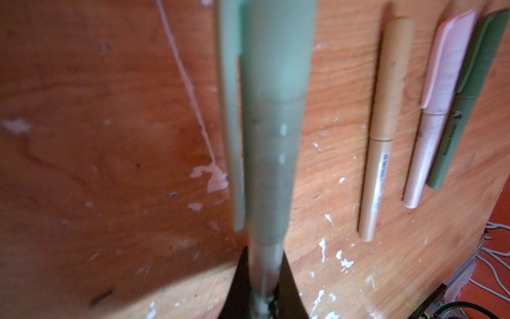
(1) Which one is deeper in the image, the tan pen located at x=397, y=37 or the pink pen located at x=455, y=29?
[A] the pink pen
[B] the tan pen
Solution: A
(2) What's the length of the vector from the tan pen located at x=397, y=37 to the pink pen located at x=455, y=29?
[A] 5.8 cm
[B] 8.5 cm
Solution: A
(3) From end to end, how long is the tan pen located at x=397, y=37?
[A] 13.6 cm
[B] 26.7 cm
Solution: A
